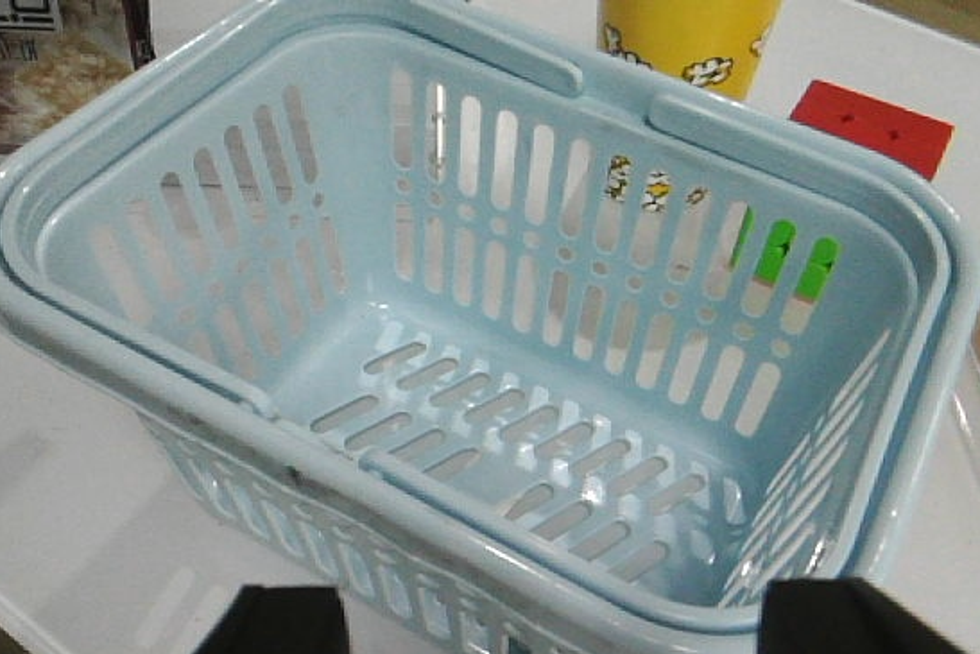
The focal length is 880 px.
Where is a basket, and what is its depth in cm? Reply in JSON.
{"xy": [561, 348], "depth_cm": 48.0}
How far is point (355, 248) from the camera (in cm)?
48.2
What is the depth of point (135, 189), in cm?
33.7
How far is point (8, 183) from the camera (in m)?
0.299
